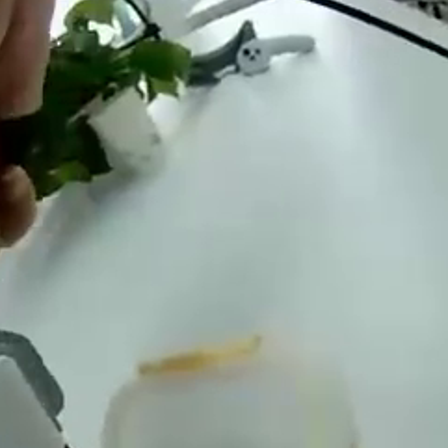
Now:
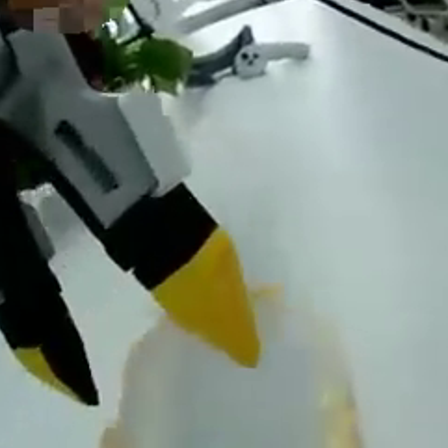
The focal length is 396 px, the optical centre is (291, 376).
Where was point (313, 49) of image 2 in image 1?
[319, 44]
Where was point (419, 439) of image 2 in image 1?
out of view
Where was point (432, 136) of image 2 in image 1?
[444, 137]
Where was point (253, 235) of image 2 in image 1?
[249, 257]
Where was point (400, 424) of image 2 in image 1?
out of view
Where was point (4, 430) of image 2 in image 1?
out of view
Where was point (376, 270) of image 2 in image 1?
[378, 301]
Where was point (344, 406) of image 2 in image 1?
out of view
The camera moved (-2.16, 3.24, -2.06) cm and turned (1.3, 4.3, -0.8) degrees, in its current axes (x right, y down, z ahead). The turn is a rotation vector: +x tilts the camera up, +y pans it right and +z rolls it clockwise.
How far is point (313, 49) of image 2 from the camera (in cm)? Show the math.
Match in image 1: (319, 44)
Lens distortion: too large to triangulate
Estimated depth ≈ 53.5 cm
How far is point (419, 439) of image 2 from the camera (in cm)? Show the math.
Match in image 1: out of view, so can't triangulate
Estimated depth ≈ 20.0 cm
